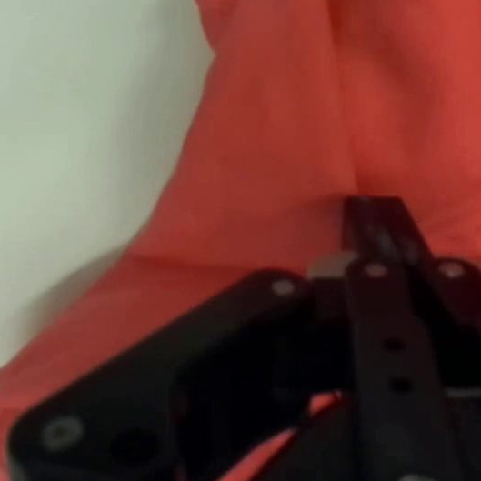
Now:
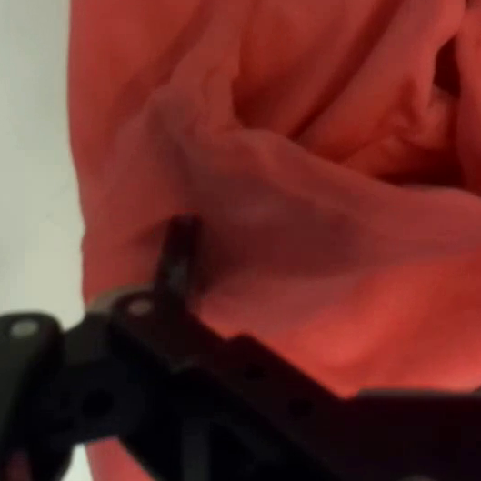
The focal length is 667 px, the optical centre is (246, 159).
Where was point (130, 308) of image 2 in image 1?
on the gripper
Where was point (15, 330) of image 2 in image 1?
on the gripper
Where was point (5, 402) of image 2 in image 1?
on the gripper
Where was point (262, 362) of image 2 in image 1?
on the gripper
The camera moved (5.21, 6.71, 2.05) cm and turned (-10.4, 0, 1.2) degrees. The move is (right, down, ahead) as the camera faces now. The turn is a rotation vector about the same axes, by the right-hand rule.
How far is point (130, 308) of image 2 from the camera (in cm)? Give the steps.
Match in image 1: it moves with the camera, so can't triangulate
Depth by eye ≈ 11.5 cm
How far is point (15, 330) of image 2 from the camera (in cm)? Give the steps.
Match in image 1: it moves with the camera, so can't triangulate
Depth by eye ≈ 10.6 cm
